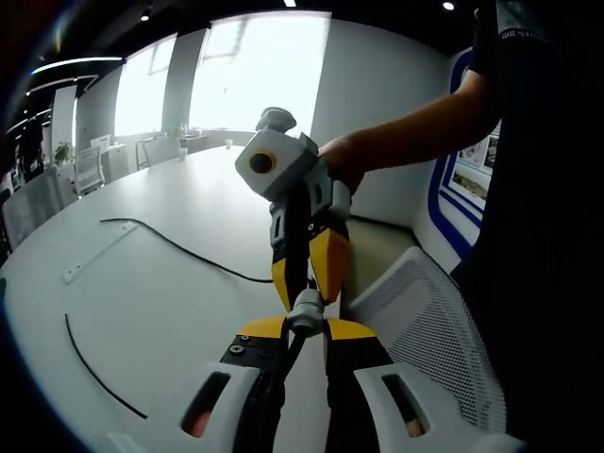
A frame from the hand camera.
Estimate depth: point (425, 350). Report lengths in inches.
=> 7.3 in
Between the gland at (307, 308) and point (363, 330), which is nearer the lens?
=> point (363, 330)
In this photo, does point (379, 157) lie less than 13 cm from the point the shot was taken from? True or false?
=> false
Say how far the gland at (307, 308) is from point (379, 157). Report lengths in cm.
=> 23.3 cm
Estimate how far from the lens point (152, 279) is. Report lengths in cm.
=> 29.9 cm
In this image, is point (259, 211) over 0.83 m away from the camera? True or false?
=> false
